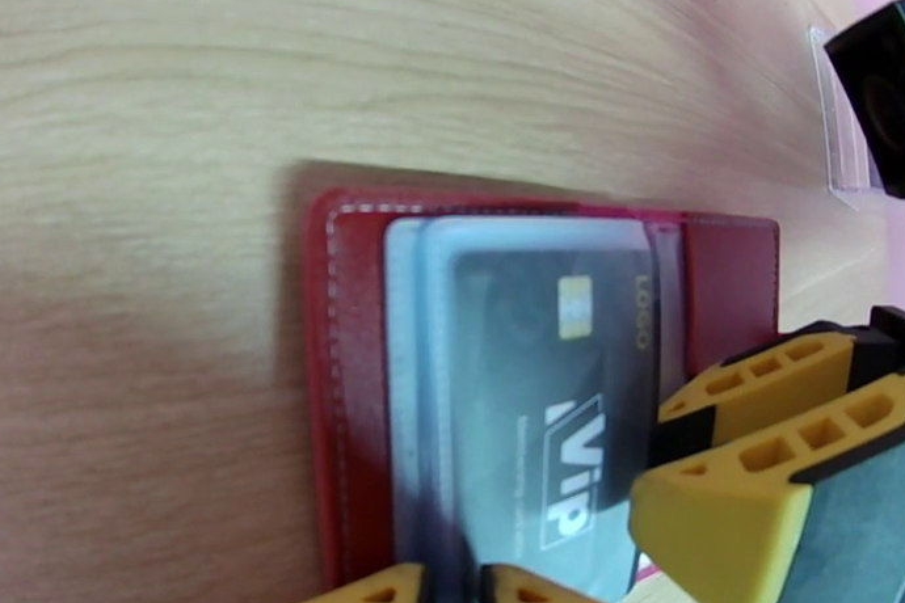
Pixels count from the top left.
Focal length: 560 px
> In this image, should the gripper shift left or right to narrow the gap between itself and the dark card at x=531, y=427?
right
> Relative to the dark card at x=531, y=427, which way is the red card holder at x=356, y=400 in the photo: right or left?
left
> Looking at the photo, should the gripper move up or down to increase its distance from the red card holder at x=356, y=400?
down
